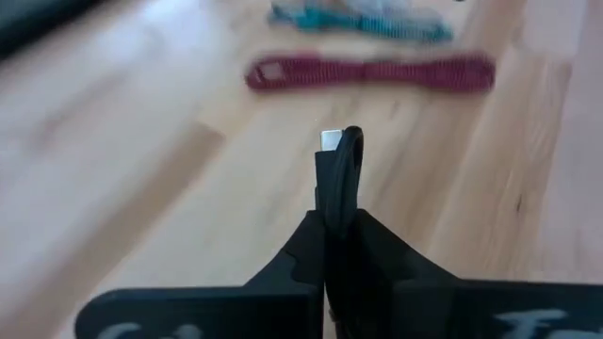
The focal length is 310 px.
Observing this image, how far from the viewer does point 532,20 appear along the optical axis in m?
0.26

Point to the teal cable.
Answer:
(358, 19)

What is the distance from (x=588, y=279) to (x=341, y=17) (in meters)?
0.23

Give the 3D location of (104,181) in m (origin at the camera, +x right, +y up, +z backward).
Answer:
(-0.124, -0.005, -0.187)

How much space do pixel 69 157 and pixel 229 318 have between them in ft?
0.72

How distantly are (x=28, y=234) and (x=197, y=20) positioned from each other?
21.8 centimetres

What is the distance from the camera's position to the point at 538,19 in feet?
0.84

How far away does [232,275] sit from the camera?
151mm

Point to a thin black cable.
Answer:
(341, 174)

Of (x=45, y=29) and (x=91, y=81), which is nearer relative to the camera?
(x=91, y=81)

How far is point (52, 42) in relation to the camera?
27.5cm

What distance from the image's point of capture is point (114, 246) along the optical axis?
163 mm

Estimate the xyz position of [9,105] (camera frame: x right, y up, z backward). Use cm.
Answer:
(-22.4, 5.1, -23.0)

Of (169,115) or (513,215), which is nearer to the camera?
(513,215)

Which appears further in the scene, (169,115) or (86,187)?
(169,115)

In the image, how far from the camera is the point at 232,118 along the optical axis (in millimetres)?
211

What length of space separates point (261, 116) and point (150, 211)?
0.303 feet

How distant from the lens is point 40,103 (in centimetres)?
23.1

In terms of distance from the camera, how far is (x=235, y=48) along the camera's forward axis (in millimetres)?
255

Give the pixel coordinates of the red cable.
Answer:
[366,72]
